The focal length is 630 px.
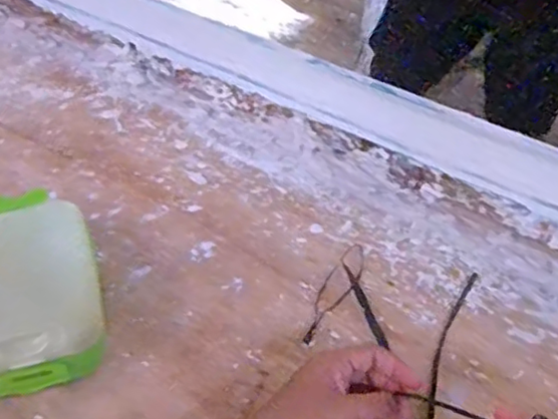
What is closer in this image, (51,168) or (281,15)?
(51,168)

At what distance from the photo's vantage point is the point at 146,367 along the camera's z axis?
50.2 cm

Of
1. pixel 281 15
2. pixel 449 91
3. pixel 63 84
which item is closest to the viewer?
pixel 63 84

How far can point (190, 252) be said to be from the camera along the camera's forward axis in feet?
1.959

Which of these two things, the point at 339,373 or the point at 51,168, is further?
the point at 51,168

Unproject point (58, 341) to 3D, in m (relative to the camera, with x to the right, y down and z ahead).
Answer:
(-0.162, 0.097, 0.451)

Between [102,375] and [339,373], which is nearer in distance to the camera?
[339,373]

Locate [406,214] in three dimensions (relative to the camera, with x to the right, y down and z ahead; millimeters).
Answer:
(128, 5, 655)

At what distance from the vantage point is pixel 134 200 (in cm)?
64.2

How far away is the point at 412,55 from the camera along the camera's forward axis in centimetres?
129.3

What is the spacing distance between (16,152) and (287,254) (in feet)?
1.059

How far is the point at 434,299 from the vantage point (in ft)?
1.917

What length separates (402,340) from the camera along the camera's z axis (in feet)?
1.782

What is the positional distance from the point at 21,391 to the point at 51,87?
451 mm

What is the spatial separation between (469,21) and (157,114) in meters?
0.702

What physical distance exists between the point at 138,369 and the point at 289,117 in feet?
1.161

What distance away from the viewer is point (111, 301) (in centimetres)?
54.4

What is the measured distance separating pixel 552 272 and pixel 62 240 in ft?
1.459

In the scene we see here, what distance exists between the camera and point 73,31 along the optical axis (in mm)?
873

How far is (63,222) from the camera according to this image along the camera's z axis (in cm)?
52.1

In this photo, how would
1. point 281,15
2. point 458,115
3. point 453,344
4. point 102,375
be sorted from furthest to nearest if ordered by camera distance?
point 281,15 > point 458,115 > point 453,344 > point 102,375

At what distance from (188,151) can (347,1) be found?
2.055 metres

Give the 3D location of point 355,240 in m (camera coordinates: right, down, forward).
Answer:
(0.074, 0.030, 0.628)
